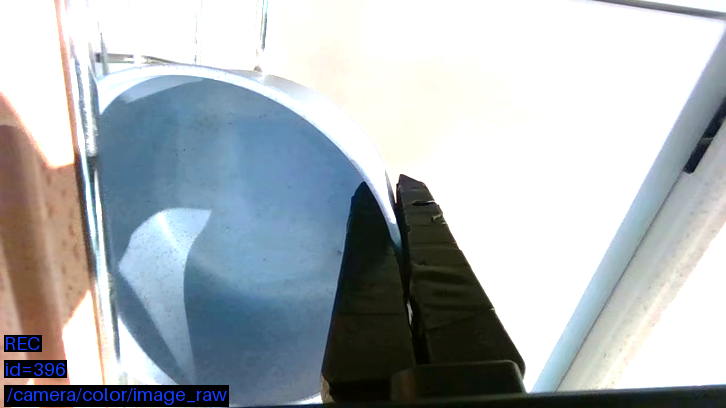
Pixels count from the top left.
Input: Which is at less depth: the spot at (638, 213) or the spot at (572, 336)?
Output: the spot at (638, 213)
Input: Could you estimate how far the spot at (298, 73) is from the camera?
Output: 26.4cm
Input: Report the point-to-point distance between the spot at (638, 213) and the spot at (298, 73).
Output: 24.5cm
